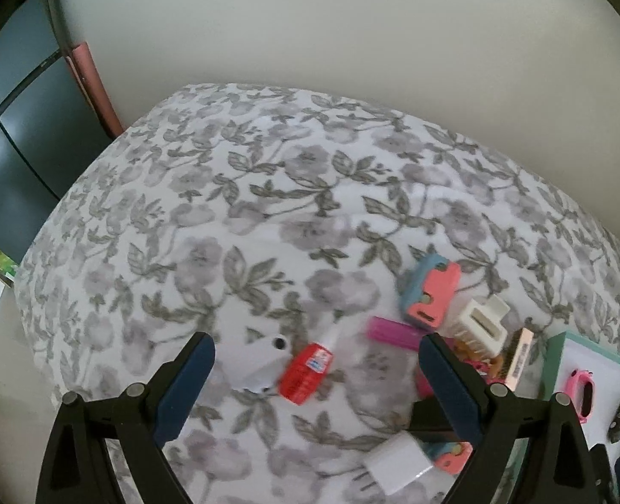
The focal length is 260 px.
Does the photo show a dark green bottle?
No.
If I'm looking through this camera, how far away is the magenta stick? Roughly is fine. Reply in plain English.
The range from the camera to the magenta stick is 0.21 meters.
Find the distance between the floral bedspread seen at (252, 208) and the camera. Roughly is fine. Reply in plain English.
The floral bedspread seen at (252, 208) is at a depth of 0.30 meters.
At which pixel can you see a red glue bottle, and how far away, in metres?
(305, 370), 0.19 meters
